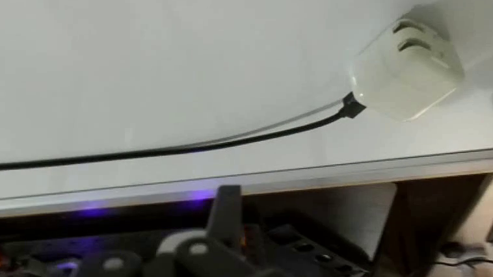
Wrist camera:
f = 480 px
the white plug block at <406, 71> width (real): 2.1 inches.
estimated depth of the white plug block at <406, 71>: 9.4 inches.
